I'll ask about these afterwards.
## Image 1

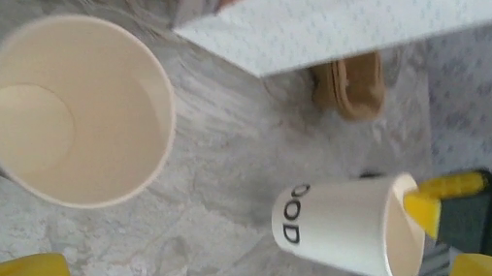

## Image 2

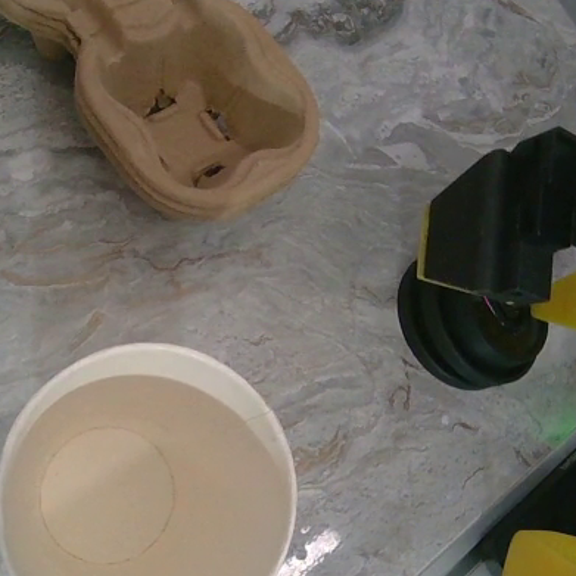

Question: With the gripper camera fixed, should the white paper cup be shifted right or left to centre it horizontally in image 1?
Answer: Left.

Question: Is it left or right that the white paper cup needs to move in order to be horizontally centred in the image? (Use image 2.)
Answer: Right.

